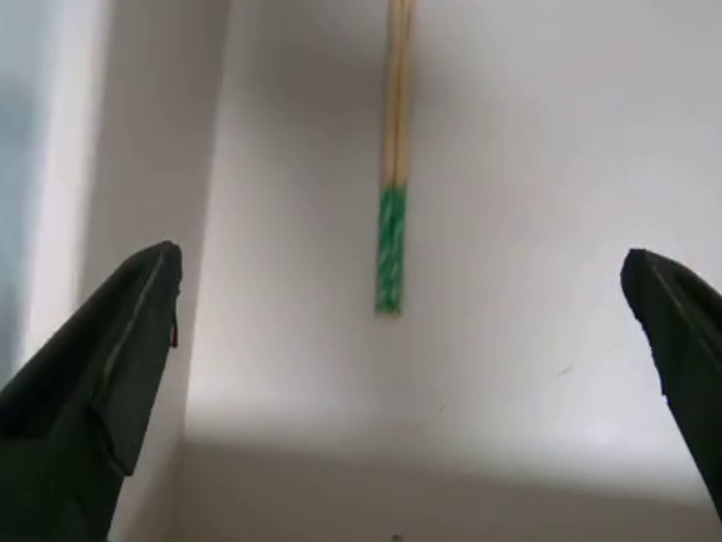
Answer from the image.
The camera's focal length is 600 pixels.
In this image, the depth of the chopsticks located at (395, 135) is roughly 336 millimetres.
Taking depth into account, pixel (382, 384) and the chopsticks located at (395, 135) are 143 millimetres apart.
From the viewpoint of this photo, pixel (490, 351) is 345 millimetres away.
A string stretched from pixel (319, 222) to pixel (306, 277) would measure 33 millimetres.
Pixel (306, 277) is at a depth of 347 millimetres.
